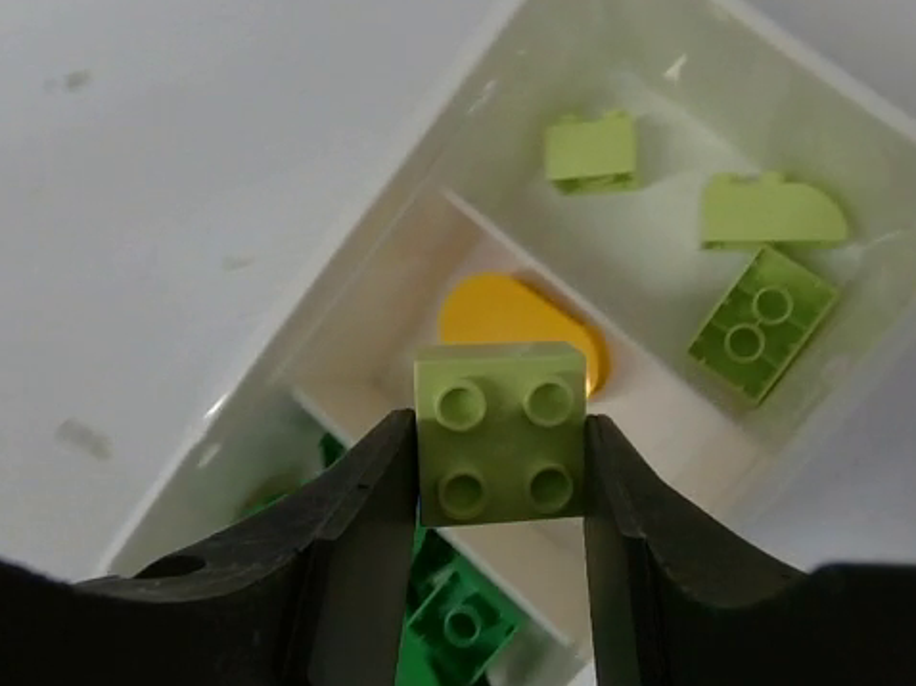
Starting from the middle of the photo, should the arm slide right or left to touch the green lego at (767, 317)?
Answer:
right
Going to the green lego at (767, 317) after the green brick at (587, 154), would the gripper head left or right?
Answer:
right
